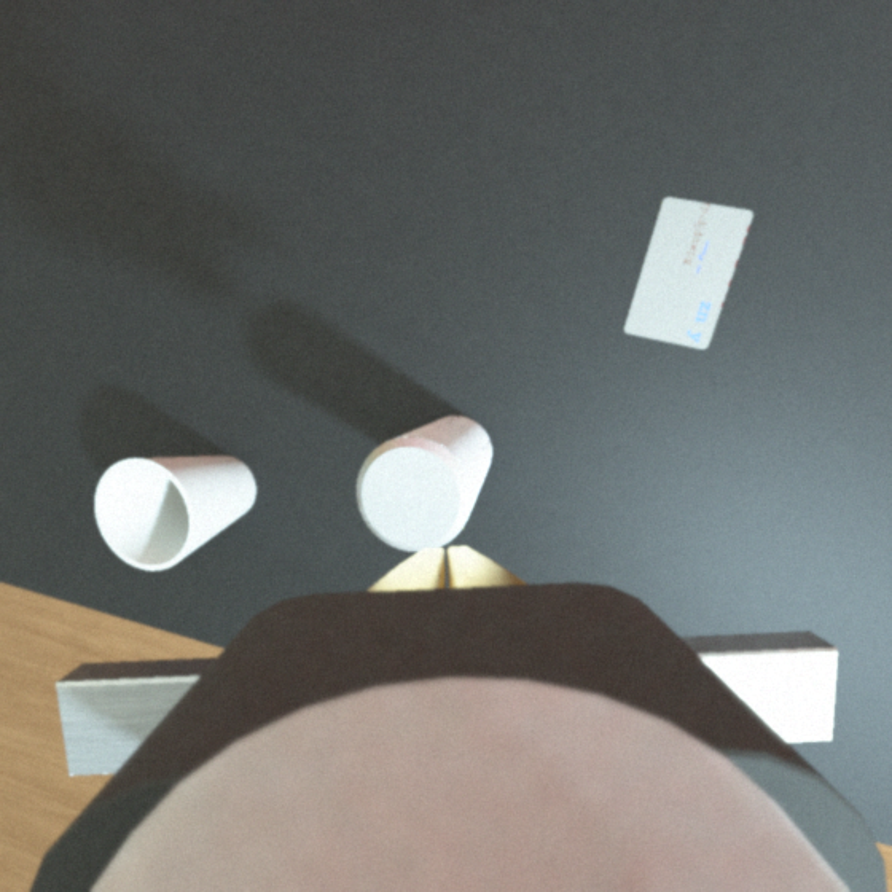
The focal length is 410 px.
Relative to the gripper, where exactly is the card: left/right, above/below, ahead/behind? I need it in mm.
right by 158 mm, up by 135 mm and forward by 152 mm
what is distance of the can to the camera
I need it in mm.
178 mm
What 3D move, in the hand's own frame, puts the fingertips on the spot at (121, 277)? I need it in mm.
left by 266 mm, up by 154 mm and forward by 236 mm
